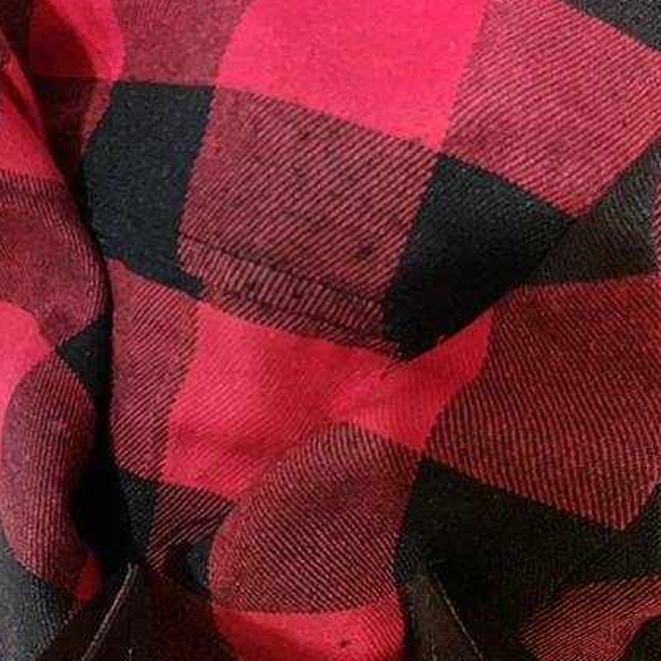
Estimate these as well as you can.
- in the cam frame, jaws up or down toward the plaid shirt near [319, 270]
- up
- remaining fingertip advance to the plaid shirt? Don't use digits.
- nineteen millimetres
